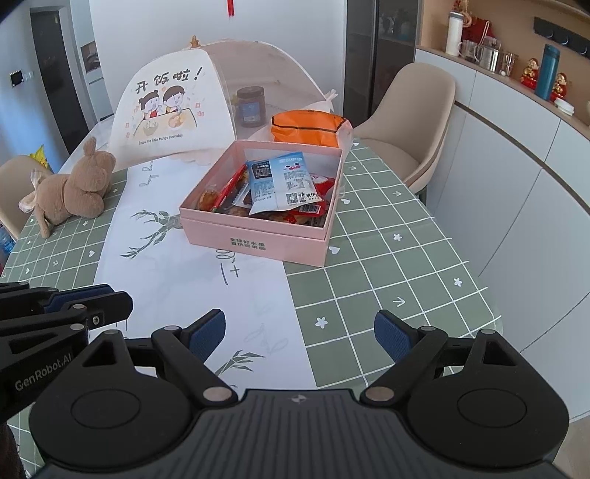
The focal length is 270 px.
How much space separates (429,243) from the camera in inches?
14.87

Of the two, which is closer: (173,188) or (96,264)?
(96,264)

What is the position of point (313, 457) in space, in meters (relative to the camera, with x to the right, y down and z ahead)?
(0.003, 0.037, 0.038)

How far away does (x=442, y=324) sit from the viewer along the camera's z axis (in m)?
0.292

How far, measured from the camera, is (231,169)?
46.4 centimetres

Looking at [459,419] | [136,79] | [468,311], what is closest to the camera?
[459,419]

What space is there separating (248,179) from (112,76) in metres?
1.919

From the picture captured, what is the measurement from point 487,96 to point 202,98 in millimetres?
1004

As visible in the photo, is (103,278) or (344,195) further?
(344,195)

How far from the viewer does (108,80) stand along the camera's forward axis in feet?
4.392

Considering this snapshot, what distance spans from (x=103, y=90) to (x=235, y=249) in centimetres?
437.2

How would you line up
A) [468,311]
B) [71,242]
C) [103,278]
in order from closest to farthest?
1. [468,311]
2. [103,278]
3. [71,242]

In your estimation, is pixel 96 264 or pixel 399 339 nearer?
pixel 399 339

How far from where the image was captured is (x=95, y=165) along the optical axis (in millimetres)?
397

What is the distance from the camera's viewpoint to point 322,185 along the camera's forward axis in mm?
386

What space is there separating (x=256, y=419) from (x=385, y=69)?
71.14 inches

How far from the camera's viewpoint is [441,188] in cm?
120.0

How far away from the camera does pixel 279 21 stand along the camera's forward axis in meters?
1.441

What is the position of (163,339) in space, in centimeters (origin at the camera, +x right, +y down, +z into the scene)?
(-4.4, 3.0, 7.9)

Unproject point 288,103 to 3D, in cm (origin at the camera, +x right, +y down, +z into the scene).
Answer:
(-3.0, -44.6, 76.6)

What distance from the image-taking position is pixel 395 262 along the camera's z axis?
0.356 m

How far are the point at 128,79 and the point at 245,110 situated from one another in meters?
1.589

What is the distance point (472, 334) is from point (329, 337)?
18.1 centimetres
